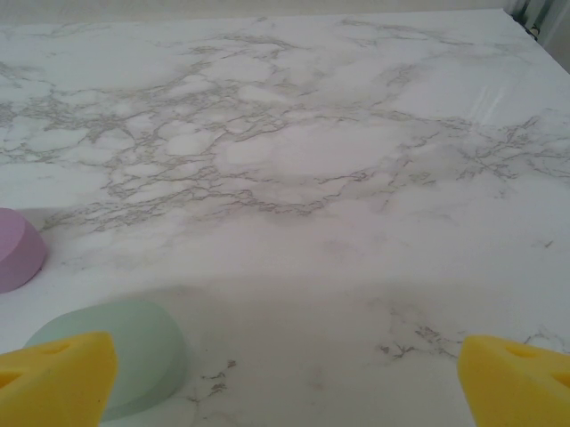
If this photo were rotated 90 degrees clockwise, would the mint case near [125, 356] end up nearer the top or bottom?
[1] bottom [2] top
[2] top
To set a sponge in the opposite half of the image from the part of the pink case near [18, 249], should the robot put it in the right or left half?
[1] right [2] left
[1] right
